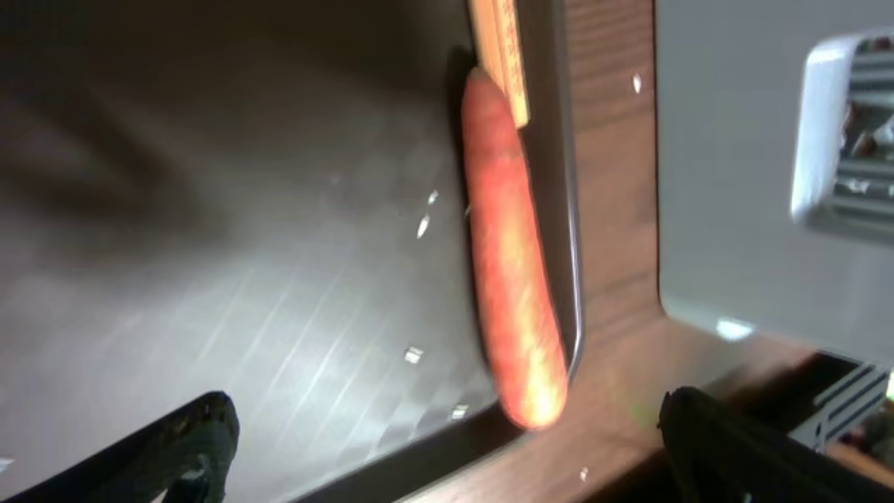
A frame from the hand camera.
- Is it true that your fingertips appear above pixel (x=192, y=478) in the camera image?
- yes
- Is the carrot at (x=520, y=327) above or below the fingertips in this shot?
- above
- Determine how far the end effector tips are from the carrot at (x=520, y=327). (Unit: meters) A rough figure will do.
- 0.07 meters
